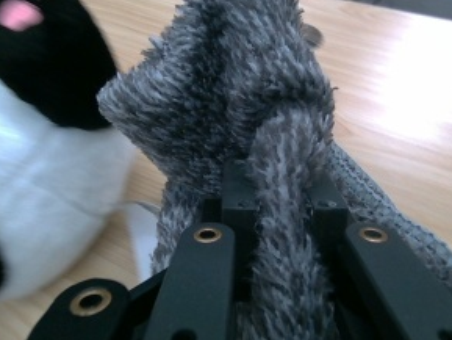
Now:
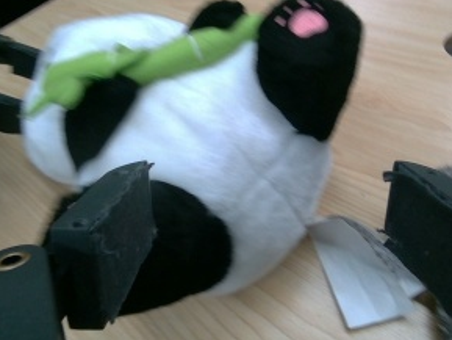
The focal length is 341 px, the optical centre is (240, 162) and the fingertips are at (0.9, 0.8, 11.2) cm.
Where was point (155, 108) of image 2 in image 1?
out of view
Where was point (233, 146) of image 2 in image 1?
out of view
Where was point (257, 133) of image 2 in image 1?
[4, 133]
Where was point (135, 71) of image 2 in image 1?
out of view
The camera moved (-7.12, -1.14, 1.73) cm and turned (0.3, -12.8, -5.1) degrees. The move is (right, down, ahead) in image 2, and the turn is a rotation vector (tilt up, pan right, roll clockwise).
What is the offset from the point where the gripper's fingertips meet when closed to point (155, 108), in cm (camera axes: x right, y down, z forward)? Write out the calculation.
Same point in image 1: out of view, so can't triangulate
Estimated depth: about 15.0 cm
Right of the camera = (x - centre x) * depth / focal length = (155 - 240) * 15.0 / 341 = -3.7 cm
Down from the camera = (y - centre y) * depth / focal length = (108 - 162) * 15.0 / 341 = -2.4 cm
Offset = (right, down, depth) - fingertips = (-3.7, -2.4, 15.0) - (0.9, 0.8, 11.2) = (-4.6, -3.2, 3.8) cm
Would the fingertips close on that exact spot? no
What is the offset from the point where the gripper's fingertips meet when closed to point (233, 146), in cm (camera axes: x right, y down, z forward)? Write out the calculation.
Same point in image 1: out of view, so can't triangulate
Estimated depth: about 14.3 cm
Right of the camera = (x - centre x) * depth / focal length = (233 - 240) * 14.3 / 341 = -0.3 cm
Down from the camera = (y - centre y) * depth / focal length = (146 - 162) * 14.3 / 341 = -0.7 cm
Offset = (right, down, depth) - fingertips = (-0.3, -0.7, 14.3) - (0.9, 0.8, 11.2) = (-1.2, -1.5, 3.1) cm
Would the fingertips close on that exact spot? no
